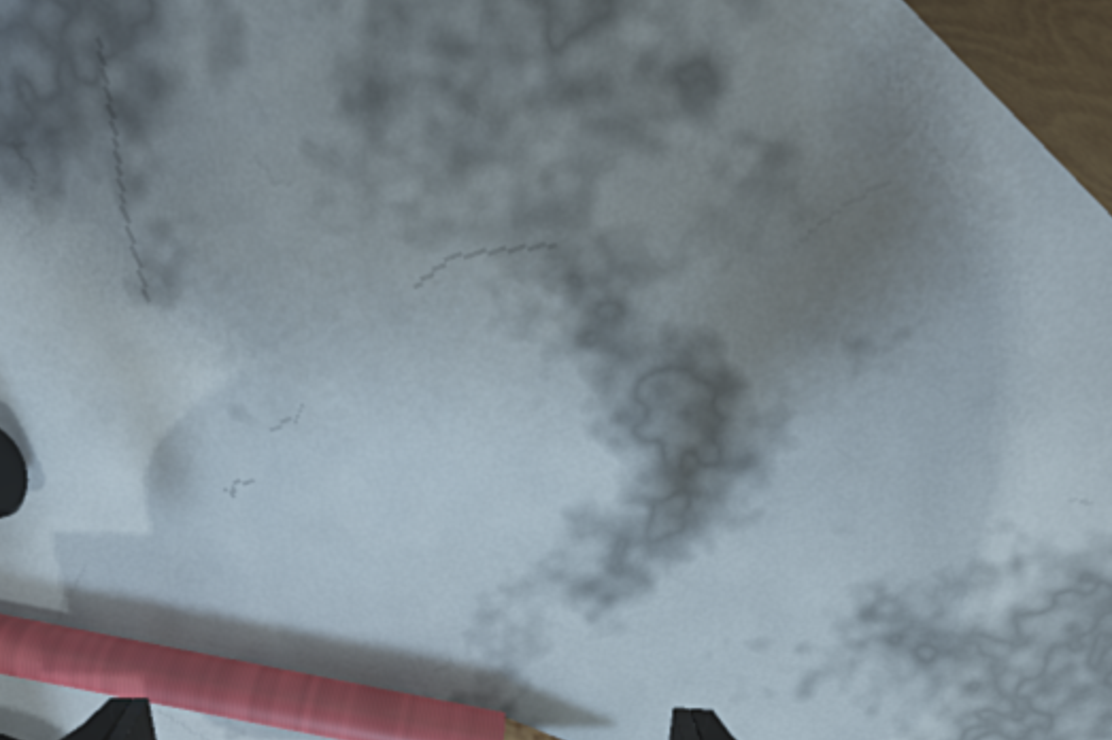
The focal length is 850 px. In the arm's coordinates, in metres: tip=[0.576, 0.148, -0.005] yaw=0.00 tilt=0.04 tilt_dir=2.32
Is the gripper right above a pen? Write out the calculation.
Pen: at (175, 677)
Where the gripper would land: (426, 625)
Error right in the image ~ -0.041 m
Error up in the image ~ -0.006 m
Image right, in the arm's axes = (cos(yaw), sin(yaw)) = (cos(0.00), sin(0.00)) = (1.000, 0.000)
Image up, in the arm's axes = (-sin(yaw), cos(yaw)) = (0.000, 1.000)
Move = error right * image right + error up * image up = -0.041 * (1.000, 0.000) + (-0.006) * (0.000, 1.000) = (-0.041, -0.006) m
New position = tip + move = (0.576, 0.148) + (-0.041, -0.006) = (0.535, 0.142) m
Distance to move = sqrt((-0.041)**2 + (-0.006)**2) = 0.041 m
Lined up (within 0.02 m)? 0.041 >= 0.02, so no
